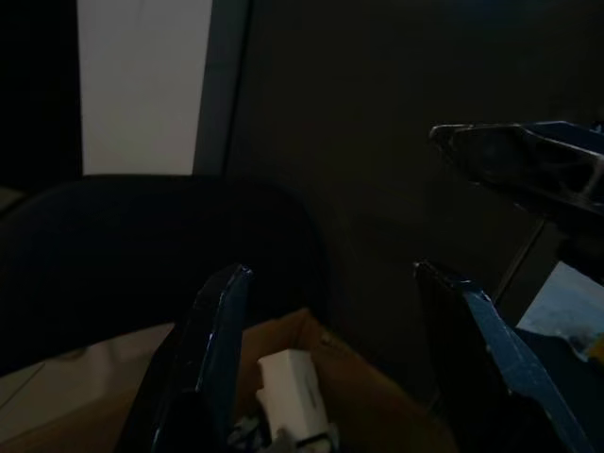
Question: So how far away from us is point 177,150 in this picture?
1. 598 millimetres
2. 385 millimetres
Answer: 1.

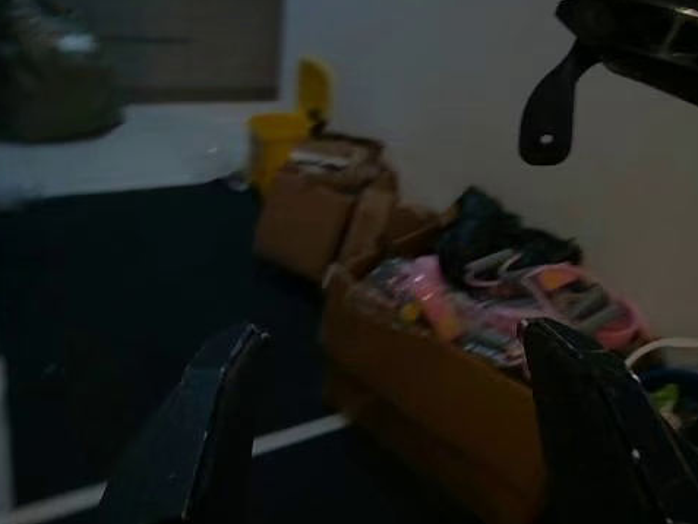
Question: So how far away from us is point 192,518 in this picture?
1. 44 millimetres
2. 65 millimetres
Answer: 2.

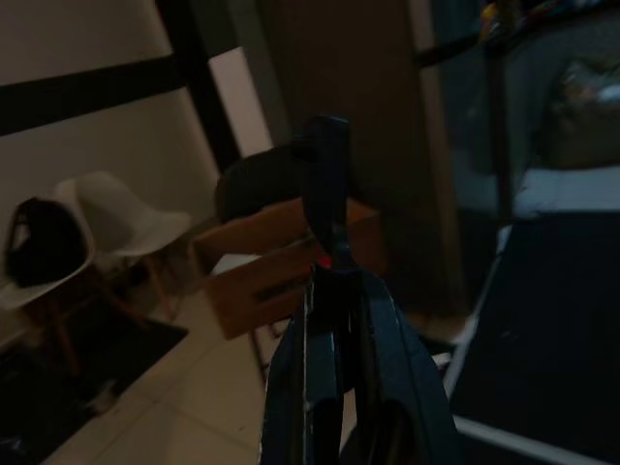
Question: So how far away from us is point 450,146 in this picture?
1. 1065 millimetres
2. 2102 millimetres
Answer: 1.

